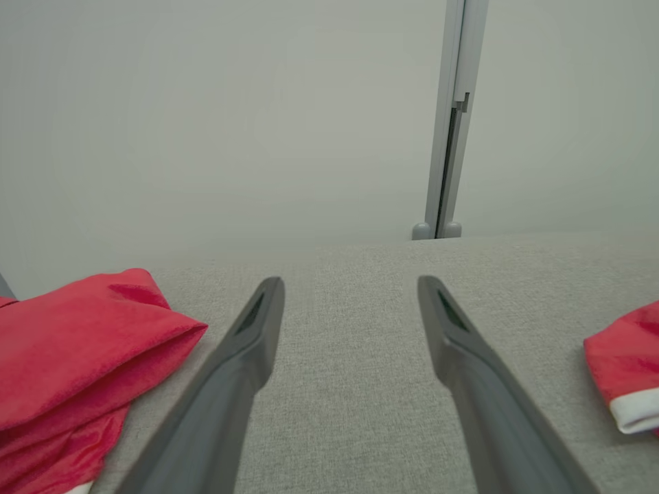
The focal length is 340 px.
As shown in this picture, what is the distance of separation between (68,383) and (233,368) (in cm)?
17.3

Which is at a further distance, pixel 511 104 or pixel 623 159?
pixel 623 159

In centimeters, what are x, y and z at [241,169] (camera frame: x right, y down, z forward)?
(-16.7, -14.9, 67.7)

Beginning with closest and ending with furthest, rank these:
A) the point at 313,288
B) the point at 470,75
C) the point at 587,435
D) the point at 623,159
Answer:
the point at 587,435, the point at 313,288, the point at 470,75, the point at 623,159

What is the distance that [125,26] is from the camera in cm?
56.0

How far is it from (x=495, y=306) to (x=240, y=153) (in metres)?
0.543

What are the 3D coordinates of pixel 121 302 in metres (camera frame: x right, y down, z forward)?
(-0.141, 0.038, 0.239)

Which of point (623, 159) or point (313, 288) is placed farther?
point (623, 159)

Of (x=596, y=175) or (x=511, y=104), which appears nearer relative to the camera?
(x=511, y=104)

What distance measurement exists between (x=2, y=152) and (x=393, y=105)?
0.720 m

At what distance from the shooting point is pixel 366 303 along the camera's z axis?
30.0 cm

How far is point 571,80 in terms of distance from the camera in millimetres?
603

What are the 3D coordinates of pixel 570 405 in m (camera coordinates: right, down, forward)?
(0.152, 0.101, 0.193)

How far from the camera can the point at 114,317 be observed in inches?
8.82

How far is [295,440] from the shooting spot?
0.636 feet

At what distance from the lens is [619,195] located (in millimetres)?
716

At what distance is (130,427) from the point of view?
211 millimetres

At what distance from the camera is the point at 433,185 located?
70.9 cm

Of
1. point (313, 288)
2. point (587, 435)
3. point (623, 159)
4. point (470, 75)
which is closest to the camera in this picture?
point (587, 435)

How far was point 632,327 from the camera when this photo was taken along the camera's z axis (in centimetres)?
21.2

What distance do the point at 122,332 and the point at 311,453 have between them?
0.138 m

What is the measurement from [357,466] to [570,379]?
15.5cm

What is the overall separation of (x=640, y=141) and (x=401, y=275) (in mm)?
718
